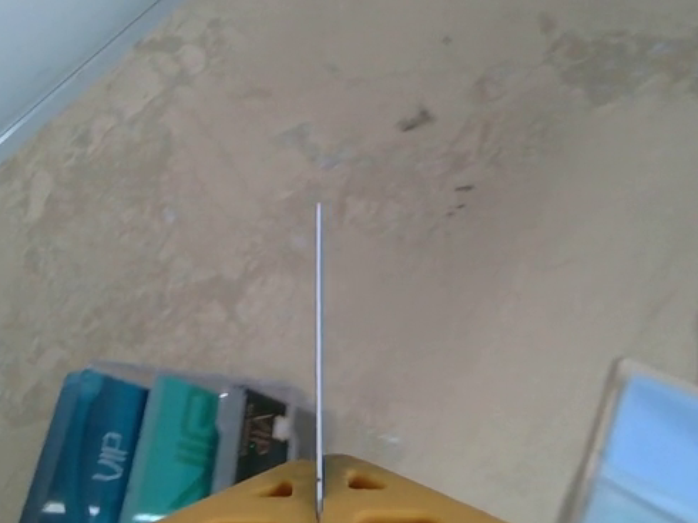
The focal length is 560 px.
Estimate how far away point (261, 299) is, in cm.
35.3
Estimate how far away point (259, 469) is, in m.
0.258
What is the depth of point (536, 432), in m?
0.296
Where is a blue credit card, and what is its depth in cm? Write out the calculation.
Position in the image: (81, 502)
Edges: (51, 476), (123, 493)
Size in the image = √((123 - 51)² + (493 - 476)²) = 74 px
Actual size ≈ 3.2 cm
Distance from the camera = focal length · actual size / size in the image = 560 · 3.2 / 74 = 24.2 cm
